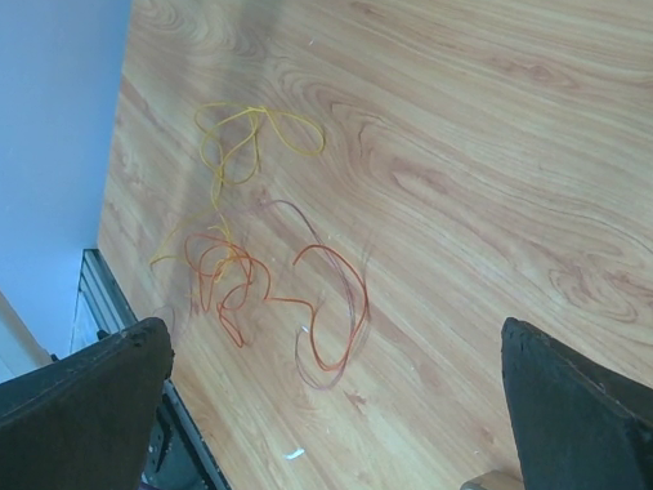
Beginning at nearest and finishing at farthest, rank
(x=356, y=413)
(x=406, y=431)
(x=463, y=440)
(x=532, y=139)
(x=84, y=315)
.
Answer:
(x=532, y=139)
(x=463, y=440)
(x=406, y=431)
(x=356, y=413)
(x=84, y=315)

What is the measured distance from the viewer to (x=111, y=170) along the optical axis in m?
0.82

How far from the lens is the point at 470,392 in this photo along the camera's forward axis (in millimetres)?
307

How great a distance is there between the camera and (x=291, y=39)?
448mm

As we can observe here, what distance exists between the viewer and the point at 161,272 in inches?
26.35

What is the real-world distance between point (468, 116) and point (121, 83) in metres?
0.61

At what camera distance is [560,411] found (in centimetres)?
9.9

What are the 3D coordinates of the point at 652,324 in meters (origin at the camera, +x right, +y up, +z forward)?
(0.141, -0.034, 0.230)

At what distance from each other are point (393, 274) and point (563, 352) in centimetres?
24.6

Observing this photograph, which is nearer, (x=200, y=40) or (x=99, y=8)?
(x=200, y=40)

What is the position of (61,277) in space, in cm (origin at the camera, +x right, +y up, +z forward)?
(-43.5, -5.5, 92.4)

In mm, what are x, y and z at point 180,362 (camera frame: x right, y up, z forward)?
(-163, -133, 626)

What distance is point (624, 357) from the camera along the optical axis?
24.0cm

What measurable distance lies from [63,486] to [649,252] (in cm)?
23.2

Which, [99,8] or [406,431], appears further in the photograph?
[99,8]

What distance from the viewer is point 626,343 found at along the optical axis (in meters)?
0.24

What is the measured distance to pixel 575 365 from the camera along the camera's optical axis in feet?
0.33

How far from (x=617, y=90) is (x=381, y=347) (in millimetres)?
206

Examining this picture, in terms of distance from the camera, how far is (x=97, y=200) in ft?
2.90

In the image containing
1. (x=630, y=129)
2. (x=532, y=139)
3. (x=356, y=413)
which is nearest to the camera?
(x=630, y=129)

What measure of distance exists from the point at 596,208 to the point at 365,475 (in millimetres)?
241

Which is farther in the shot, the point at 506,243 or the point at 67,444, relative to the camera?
the point at 506,243

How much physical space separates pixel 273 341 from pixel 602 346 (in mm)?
284
